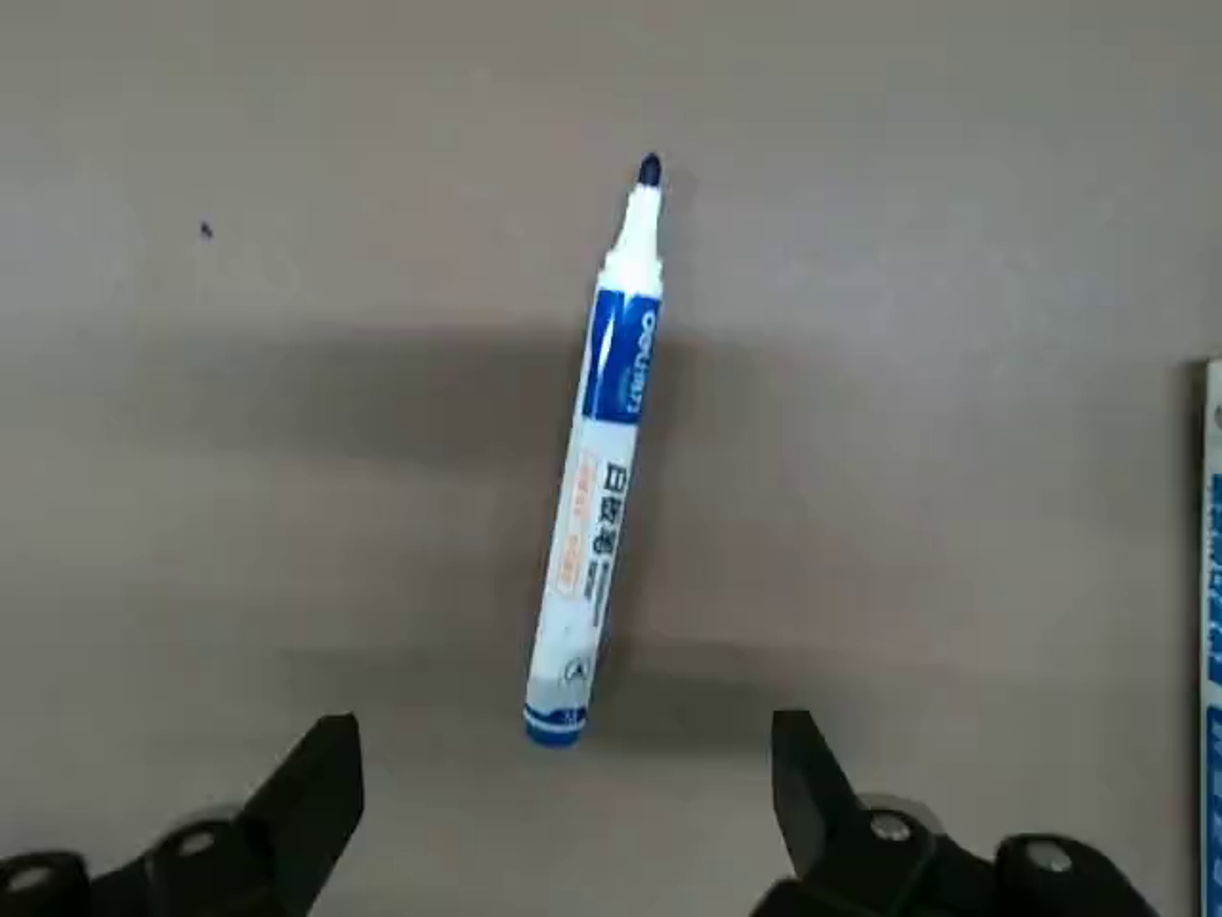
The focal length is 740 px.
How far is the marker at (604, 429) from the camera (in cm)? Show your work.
Real size ≈ 13.7 cm
Edges: (550, 746), (652, 153)
Size in pixels = √((652 - 550)² + (746 - 153)²) = 602 px
Distance from the camera = focal length · real size / size in pixels = 740 · 13.7 / 602 = 16.8 cm
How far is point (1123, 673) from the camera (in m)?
0.172
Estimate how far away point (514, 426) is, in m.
0.177
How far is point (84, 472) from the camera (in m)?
0.189
